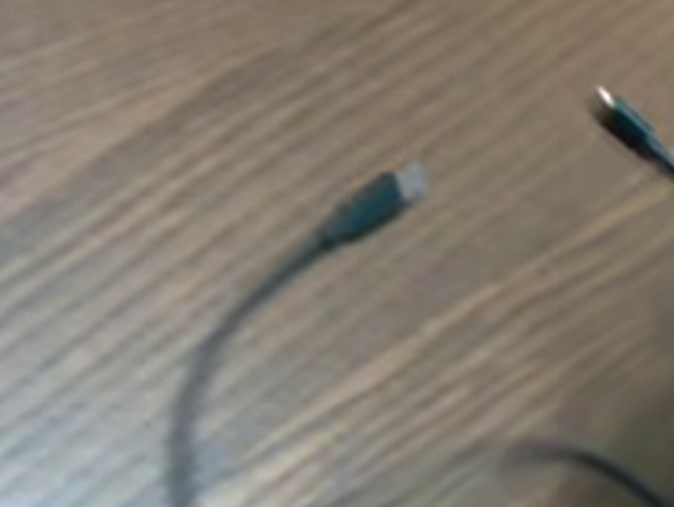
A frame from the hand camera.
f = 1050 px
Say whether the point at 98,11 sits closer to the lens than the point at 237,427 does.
no
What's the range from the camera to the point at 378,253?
15.0 inches
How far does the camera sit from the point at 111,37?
15.8 inches
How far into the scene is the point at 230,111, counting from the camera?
15.6 inches
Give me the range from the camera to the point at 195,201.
14.7 inches
